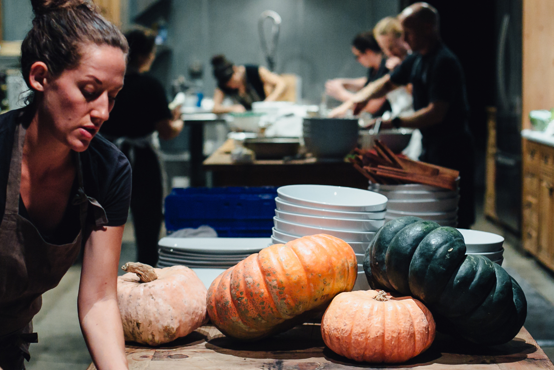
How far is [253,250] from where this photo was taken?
2482mm

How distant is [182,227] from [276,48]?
8086mm

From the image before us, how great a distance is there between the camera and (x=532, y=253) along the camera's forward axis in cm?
675

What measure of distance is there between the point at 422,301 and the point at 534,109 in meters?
5.54

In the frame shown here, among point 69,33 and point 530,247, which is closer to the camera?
point 69,33

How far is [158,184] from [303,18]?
5.99 m

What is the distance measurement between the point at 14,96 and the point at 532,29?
4.20m

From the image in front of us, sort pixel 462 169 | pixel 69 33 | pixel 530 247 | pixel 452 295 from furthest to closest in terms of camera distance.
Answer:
pixel 530 247 > pixel 462 169 > pixel 452 295 > pixel 69 33

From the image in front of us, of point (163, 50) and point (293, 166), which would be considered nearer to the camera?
point (293, 166)

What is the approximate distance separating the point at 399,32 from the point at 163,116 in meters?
2.15

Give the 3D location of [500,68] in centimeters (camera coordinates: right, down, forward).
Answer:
(205, -106, 772)

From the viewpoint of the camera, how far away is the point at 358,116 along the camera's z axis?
5.53 metres

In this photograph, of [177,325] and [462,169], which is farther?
[462,169]

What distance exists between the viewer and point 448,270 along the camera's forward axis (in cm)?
187

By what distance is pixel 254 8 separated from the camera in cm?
1073

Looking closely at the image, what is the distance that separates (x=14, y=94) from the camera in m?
5.95

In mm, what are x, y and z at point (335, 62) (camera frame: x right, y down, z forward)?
(750, -1567, 10738)

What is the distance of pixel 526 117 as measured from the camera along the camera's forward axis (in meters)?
7.09

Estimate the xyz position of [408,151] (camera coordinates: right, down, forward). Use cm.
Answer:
(77, -19, 494)

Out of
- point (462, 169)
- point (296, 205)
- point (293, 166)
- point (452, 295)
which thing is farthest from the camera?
point (462, 169)

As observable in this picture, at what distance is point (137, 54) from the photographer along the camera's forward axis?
4.91 m

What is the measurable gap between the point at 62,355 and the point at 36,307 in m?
2.66

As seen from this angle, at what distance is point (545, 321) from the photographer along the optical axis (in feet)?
16.6
